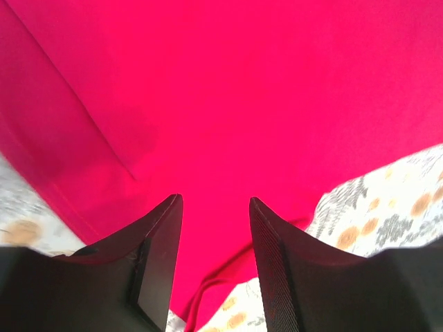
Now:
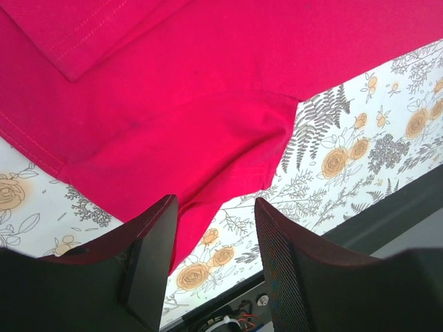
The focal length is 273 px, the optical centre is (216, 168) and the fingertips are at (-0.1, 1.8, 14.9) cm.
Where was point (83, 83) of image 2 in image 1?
[144, 182]
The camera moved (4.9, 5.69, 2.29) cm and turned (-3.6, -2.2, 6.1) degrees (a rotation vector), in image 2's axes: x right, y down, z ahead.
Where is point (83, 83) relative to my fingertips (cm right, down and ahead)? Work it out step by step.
In image 1: (144, 182)
Lens distortion: small
Corrected for the turn = (144, 182) rotated by (3.6, 2.2, -6.1) degrees = (156, 172)
Disparity in y = 172 - 83 = 89 px
Pixels from centre = 172 - 168 = 4 px
Depth = (focal length * move down - pixels from centre * move ahead) / disparity = (273 * 5.69 - 4 * 2.29) / 89 = (1553.37 - 9.16) / 89 = 1544.21 / 89 = 17.4 cm
Right of the camera = (x - centre x) * depth / focal length = (83 - 216) * 17.4 / 273 = -8.5 cm
Down from the camera = (y - centre y) * depth / focal length = (83 - 168) * 17.4 / 273 = -5.4 cm
Offset = (right, down, depth) - fingertips = (-8.5, -5.4, 17.4) - (-0.1, 1.8, 14.9) = (-8.4, -7.2, 2.5) cm
If I closed now, would that point be between the fingertips? no
